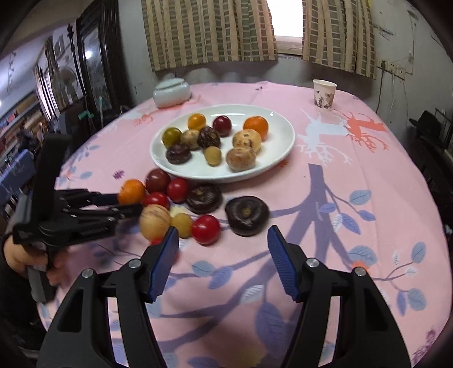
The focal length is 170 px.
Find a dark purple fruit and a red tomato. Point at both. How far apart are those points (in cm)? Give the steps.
Dark purple fruit: at (247, 215), depth ≈ 17.9 cm
Red tomato: at (205, 228), depth ≈ 17.2 cm
Offset in the image plane ≈ 4.5 cm
Depth offset = 17.9 − 17.2 = 0.7 cm
Distance = √(offset in the image plane² + depth offset²) = √(4.5² + 0.7²) = 4.6 cm
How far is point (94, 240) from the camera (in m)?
0.127
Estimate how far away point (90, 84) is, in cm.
112.9
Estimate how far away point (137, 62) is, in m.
1.094
